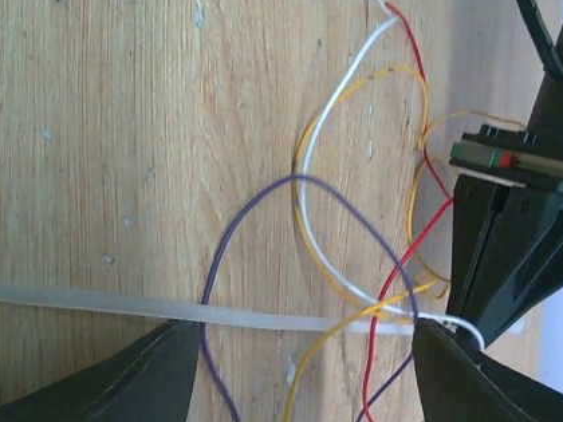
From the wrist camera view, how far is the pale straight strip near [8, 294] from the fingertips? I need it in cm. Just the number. 7
